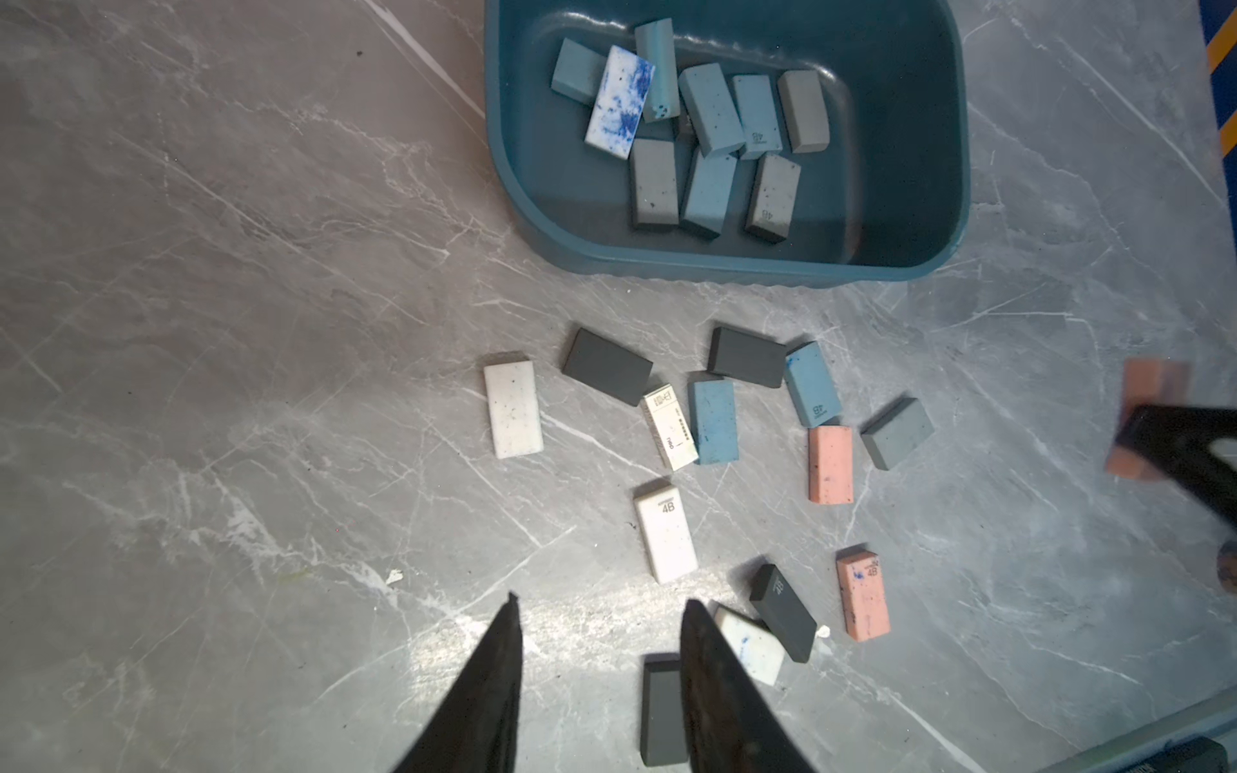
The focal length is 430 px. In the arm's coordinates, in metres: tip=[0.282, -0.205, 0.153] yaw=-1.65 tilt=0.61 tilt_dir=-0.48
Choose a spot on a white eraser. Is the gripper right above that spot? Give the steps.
White eraser: at (509, 379)
Going straight down, the gripper lands at: (536, 507)
Offset right in the picture ~ -0.016 m
Offset up in the picture ~ 0.062 m
Picture right, in the arm's axes = (cos(yaw), sin(yaw)) = (cos(-1.65), sin(-1.65)) = (-0.079, -0.997)
Picture up, in the arm's axes = (-sin(yaw), cos(yaw)) = (0.997, -0.079)
Move = offset right * picture right + offset up * picture up = -0.016 * (-0.079, -0.997) + 0.062 * (0.997, -0.079) = (0.063, 0.011) m
Goal = tip + move = (0.282, -0.205) + (0.063, 0.011) = (0.345, -0.194) m
Length of the move = sqrt(0.063**2 + 0.011**2) = 0.064 m
Lined up (within 0.02 m)? 0.064 >= 0.02, so no
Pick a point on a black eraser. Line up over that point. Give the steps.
Black eraser: at (749, 358)
Going straight down, the gripper lands at: (536, 507)
Offset right in the picture ~ 0.120 m
Offset up in the picture ~ 0.076 m
Picture right, in the arm's axes = (cos(yaw), sin(yaw)) = (cos(-1.65), sin(-1.65)) = (-0.079, -0.997)
Picture up, in the arm's axes = (-sin(yaw), cos(yaw)) = (0.997, -0.079)
Move = offset right * picture right + offset up * picture up = 0.120 * (-0.079, -0.997) + 0.076 * (0.997, -0.079) = (0.066, -0.126) m
Goal = tip + move = (0.282, -0.205) + (0.066, -0.126) = (0.348, -0.331) m
Length of the move = sqrt(0.066**2 + (-0.126)**2) = 0.142 m
Already lined up (within 0.02 m)? 0.142 >= 0.02, so no
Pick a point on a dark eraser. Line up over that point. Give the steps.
Dark eraser: at (783, 613)
Going straight down, the gripper lands at: (536, 507)
Offset right in the picture ~ 0.136 m
Offset up in the picture ~ -0.059 m
Picture right, in the arm's axes = (cos(yaw), sin(yaw)) = (cos(-1.65), sin(-1.65)) = (-0.079, -0.997)
Picture up, in the arm's axes = (-sin(yaw), cos(yaw)) = (0.997, -0.079)
Move = offset right * picture right + offset up * picture up = 0.136 * (-0.079, -0.997) + (-0.059) * (0.997, -0.079) = (-0.070, -0.131) m
Goal = tip + move = (0.282, -0.205) + (-0.070, -0.131) = (0.212, -0.336) m
Length of the move = sqrt((-0.070)**2 + (-0.131)**2) = 0.149 m
Already lined up (within 0.02 m)? 0.149 >= 0.02, so no
